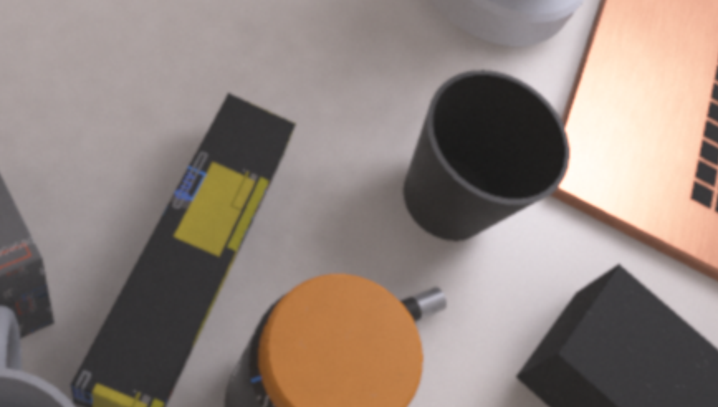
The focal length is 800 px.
So how far away from us is the cup at (487, 153) in this picture? 49.8 cm
So how far away from us is the jar at (323, 376) in this picture? 31.9 cm
So how far away from us is point (181, 263) in this picture? 39.5 cm
So how far away from us is point (566, 15) in this picture? 55.8 cm
